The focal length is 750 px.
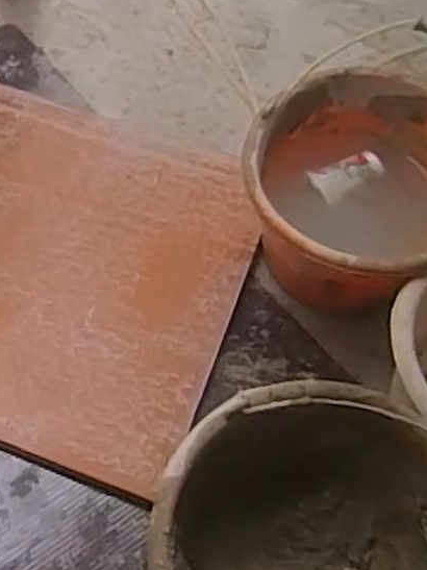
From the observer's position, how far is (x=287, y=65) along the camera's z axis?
1.193 metres

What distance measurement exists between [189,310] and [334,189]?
0.768 ft

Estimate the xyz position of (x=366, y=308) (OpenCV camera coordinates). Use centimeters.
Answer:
(18.6, 2.9, 96.1)

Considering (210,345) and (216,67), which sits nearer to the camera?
(210,345)

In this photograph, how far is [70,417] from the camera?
0.819 metres

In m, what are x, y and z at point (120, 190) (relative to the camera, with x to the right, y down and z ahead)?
(-0.127, -0.128, 0.998)

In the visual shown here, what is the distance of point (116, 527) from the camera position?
780 millimetres

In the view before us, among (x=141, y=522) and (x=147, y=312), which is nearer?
(x=141, y=522)

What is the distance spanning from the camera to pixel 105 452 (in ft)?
2.621

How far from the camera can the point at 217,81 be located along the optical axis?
46.08 inches

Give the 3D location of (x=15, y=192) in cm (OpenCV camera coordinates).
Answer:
(-26.6, -12.4, 97.0)

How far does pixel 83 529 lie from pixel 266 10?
914mm

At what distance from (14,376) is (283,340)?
1.060 feet

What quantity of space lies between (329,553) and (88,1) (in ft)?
3.106

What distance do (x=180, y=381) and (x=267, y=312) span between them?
0.158 meters

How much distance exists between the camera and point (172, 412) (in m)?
0.833

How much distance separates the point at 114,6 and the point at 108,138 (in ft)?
1.086

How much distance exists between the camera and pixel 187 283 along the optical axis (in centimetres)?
92.6

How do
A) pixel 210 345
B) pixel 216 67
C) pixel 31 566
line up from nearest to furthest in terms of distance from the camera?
pixel 31 566
pixel 210 345
pixel 216 67

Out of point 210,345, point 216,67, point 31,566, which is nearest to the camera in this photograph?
point 31,566

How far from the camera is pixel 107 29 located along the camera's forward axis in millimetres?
1187

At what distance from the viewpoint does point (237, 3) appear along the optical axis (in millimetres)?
1285
